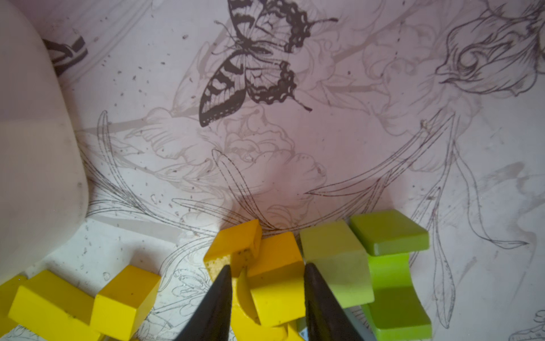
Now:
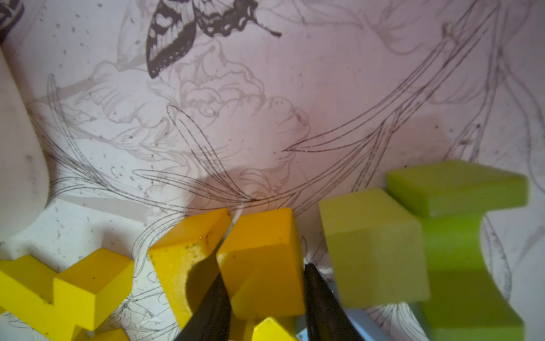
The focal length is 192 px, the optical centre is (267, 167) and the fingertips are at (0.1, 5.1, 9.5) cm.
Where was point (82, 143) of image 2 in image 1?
[126, 172]
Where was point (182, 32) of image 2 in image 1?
[233, 96]
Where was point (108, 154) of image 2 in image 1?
[150, 183]
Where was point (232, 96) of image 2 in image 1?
[269, 149]
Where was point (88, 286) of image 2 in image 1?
[127, 300]
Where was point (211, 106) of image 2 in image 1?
[251, 154]
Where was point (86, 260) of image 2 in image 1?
[120, 276]
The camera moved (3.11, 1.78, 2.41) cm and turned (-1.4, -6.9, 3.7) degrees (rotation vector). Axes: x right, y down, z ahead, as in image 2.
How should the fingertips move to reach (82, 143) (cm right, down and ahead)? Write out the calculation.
Same point in image 1: (126, 172)
Lens distortion: small
Without the rotation = (126, 172) rotated by (1.4, 6.9, -3.7) degrees = (159, 175)
Shift in x = 159 - 82 = 77 px
Pixels from centre = 159 - 267 = -108 px
Depth = (focal length * move right - pixels from centre * move ahead) / shift = (192 * 3.11 - (-108) * 2.41) / 77 = (597.12 - (-260.28)) / 77 = 857.4 / 77 = 11.1 cm
Right of the camera ≈ -10.7 cm
Down from the camera ≈ -1.2 cm
From the fingertips = (right, down, depth) - fingertips = (-10.7, -1.2, 11.1) - (0.1, 5.1, 9.5) = (-10.8, -6.3, 1.6) cm
Between the fingers? no
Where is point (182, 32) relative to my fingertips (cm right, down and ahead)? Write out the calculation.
Same point in image 1: (233, 96)
Lens distortion: small
Without the rotation = (233, 96) rotated by (1.4, 6.9, -3.7) degrees = (252, 93)
Shift in x = 252 - 182 = 70 px
Pixels from centre = 252 - 267 = -15 px
Depth = (focal length * move right - pixels from centre * move ahead) / shift = (192 * 3.11 - (-15) * 2.41) / 70 = (597.12 - (-36.15)) / 70 = 633.27 / 70 = 9.0 cm
Right of the camera ≈ -4.0 cm
Down from the camera ≈ -5.9 cm
From the fingertips = (right, down, depth) - fingertips = (-4.0, -5.9, 9.0) - (0.1, 5.1, 9.5) = (-4.1, -11.0, -0.5) cm
Between the fingers? no
